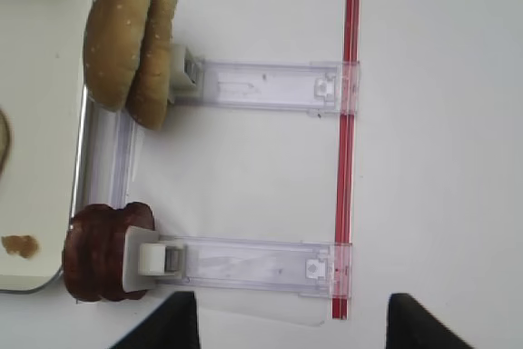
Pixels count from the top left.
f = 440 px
<question>What is the distance that the fingertips are from the tray located at x=43, y=97?</question>
<answer>30.3 centimetres</answer>
